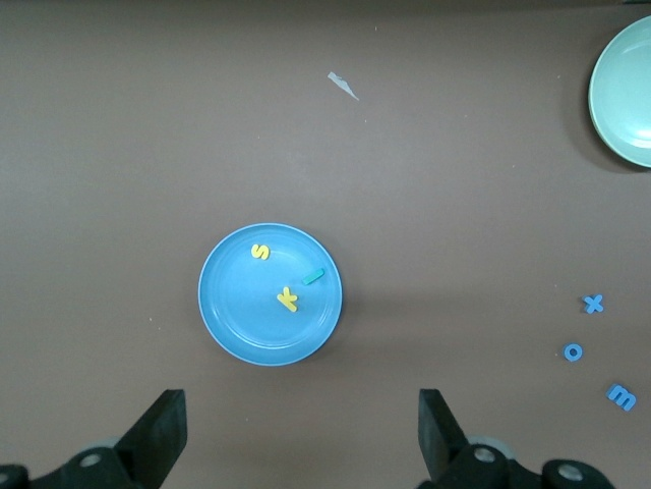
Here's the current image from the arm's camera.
[request] Where along the depth axis is the blue plate seen at <245, 315>, counting from the camera, in cm?
[reply] 56 centimetres
[request] What distance is the spot at <133, 90> from the camera at, in cm?
[reply] 55 centimetres
[request] Give me the depth of the spot at <586, 456>. (in cm)
[reply] 57 centimetres
[request] What is the depth value of the spot at <203, 199>, in cm?
[reply] 56 centimetres
[request] Looking at this photo, what's the depth of the spot at <197, 18>, in cm?
[reply] 54 centimetres
